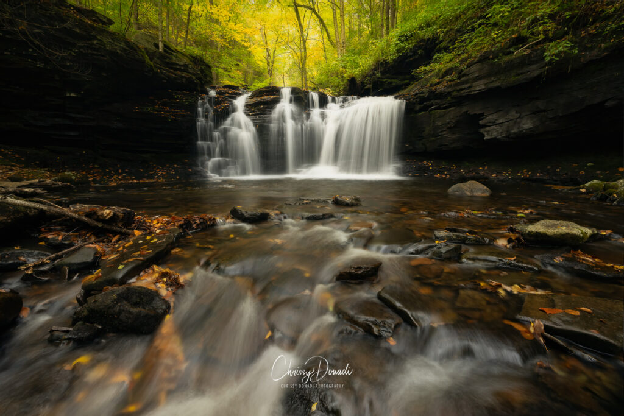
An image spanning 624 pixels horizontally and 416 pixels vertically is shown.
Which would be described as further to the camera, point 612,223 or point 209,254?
point 612,223

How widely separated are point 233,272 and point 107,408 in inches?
64.1

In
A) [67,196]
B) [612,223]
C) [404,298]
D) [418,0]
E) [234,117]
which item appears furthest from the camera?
[418,0]

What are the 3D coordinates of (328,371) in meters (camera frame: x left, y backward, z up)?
(-0.12, -1.74, -1.25)

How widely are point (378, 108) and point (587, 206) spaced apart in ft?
31.2

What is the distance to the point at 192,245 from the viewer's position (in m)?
3.68

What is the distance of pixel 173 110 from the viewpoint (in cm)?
1193

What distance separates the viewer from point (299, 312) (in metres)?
2.39

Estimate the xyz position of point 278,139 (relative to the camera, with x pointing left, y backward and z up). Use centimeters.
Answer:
(211, -1420, 425)

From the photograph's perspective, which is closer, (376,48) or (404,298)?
(404,298)

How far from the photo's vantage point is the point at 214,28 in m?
16.6

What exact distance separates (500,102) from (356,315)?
1125cm

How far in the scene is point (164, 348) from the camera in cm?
200

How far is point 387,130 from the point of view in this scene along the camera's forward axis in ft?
41.4

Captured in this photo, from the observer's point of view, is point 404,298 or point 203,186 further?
point 203,186

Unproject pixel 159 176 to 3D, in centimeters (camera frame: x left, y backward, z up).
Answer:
(768, -1152, 160)

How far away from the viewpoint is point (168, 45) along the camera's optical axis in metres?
12.0

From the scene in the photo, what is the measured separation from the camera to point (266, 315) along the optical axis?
93.8 inches

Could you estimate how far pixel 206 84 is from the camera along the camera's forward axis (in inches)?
568

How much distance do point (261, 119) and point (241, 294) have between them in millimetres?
13085

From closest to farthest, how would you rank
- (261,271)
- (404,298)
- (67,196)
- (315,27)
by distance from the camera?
(404,298) → (261,271) → (67,196) → (315,27)

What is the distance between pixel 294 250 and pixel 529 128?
10452 mm

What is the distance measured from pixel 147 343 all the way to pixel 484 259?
3.90 metres
